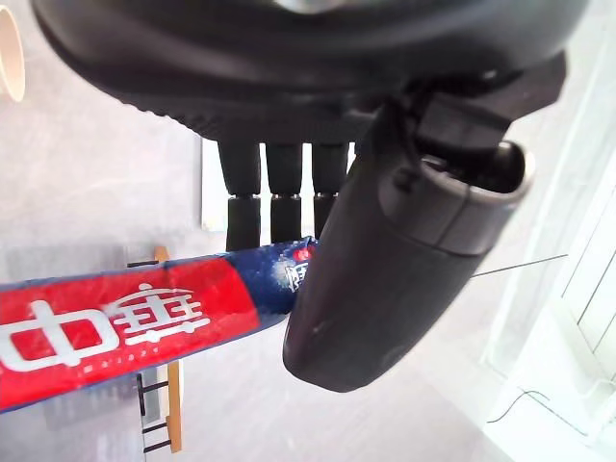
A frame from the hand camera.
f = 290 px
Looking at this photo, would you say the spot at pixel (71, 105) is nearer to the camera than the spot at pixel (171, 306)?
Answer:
No.
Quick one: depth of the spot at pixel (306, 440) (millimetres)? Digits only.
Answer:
693
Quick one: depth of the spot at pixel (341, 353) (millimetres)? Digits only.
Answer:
77
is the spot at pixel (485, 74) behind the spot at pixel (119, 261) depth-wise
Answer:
No.
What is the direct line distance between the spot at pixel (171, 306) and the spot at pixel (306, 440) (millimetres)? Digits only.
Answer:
767
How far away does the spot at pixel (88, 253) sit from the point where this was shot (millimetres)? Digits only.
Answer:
368
